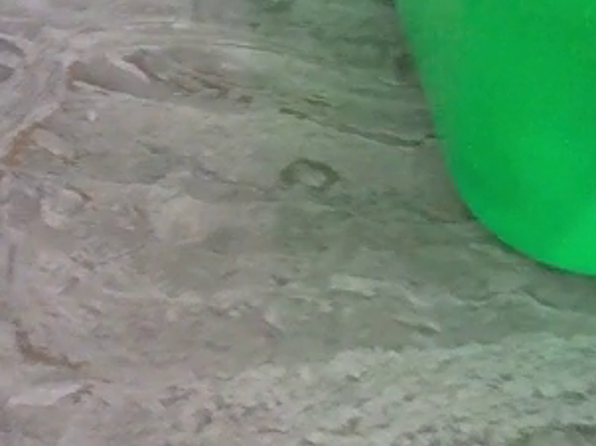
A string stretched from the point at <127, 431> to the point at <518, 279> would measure 95 mm.
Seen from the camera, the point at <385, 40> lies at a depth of 242 mm.
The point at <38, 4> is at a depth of 241 mm.
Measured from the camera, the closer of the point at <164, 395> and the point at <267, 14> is the point at <164, 395>.
